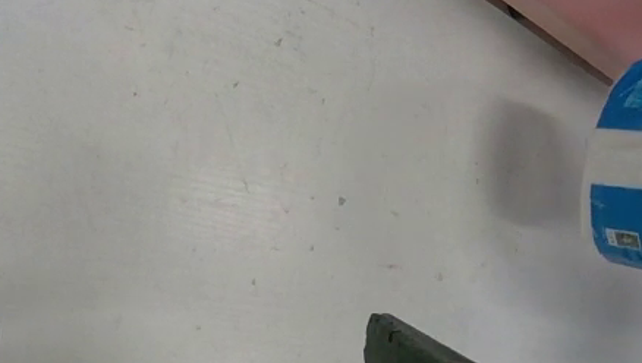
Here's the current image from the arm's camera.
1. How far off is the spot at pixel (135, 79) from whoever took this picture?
About 25.9cm.
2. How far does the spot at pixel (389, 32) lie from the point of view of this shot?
About 36.7cm.
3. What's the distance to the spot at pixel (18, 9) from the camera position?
About 22.6cm.
